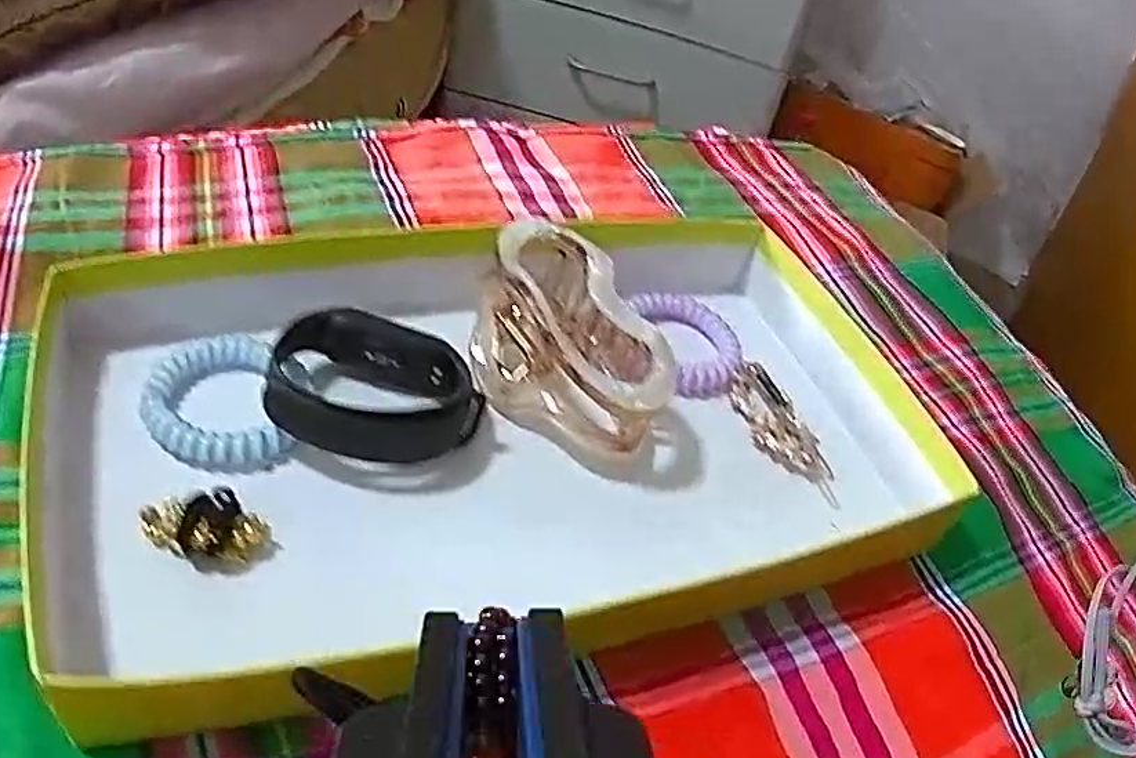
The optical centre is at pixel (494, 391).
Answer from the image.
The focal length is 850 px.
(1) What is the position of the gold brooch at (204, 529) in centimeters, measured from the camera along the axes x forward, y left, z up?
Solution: (21.3, 7.4, -3.0)
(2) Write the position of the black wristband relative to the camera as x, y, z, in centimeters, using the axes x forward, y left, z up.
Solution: (27.0, 3.9, 2.2)
